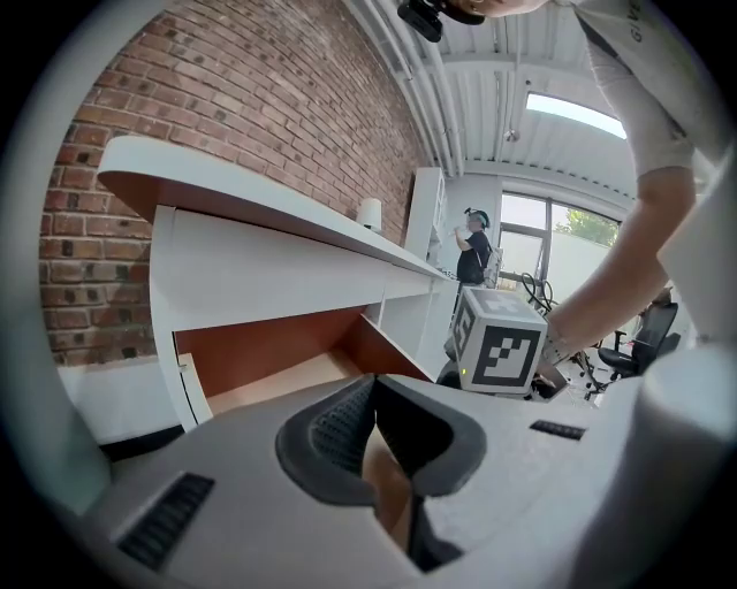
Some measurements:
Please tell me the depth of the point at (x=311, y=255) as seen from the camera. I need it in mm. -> 165
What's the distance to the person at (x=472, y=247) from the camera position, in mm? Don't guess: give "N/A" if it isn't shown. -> 1530
